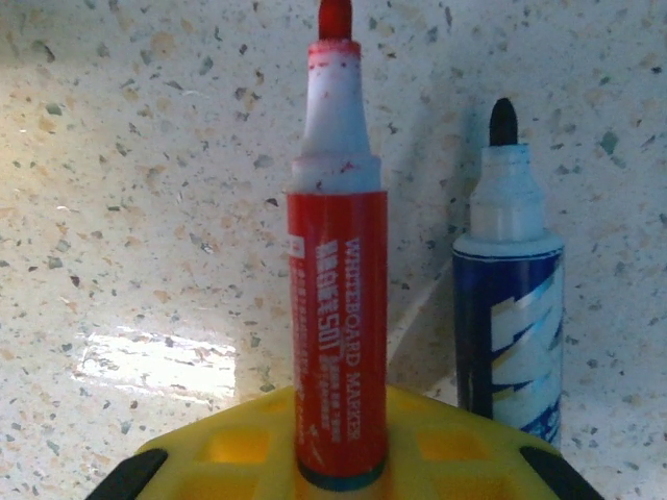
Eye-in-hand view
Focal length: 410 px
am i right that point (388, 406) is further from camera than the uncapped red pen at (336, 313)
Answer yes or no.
Yes.
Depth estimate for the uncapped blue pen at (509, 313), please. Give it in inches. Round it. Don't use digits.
Three inches.
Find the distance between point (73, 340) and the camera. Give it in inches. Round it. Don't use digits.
Four inches.
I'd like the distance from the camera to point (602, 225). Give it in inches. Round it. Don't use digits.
Three inches.
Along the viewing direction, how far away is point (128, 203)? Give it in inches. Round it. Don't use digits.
Three inches.
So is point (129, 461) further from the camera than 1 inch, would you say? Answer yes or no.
Yes.
